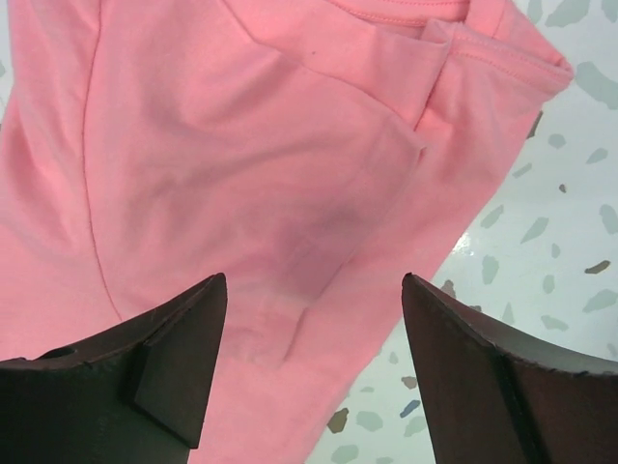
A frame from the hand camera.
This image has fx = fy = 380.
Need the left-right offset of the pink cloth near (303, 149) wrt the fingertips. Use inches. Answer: Around 0.2 in left.
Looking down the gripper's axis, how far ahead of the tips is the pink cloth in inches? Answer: Still 3.0 in.
